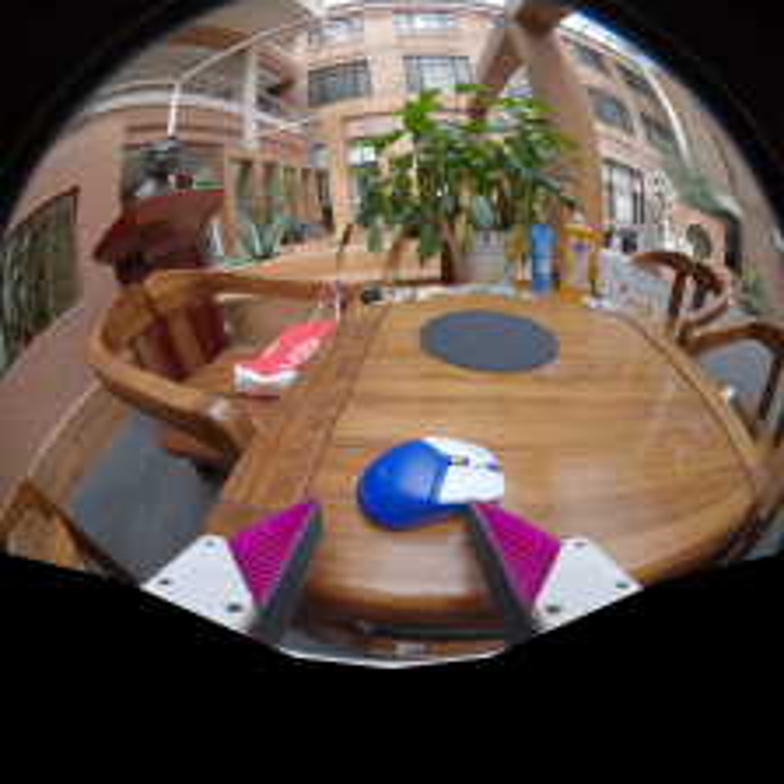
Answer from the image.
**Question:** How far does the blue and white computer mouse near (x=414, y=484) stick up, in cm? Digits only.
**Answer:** 4

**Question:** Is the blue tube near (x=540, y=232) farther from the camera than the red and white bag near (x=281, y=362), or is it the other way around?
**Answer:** red and white bag

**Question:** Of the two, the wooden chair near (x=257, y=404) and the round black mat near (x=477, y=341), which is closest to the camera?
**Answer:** round black mat

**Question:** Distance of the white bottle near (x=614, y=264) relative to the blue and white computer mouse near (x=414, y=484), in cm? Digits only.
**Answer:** 70

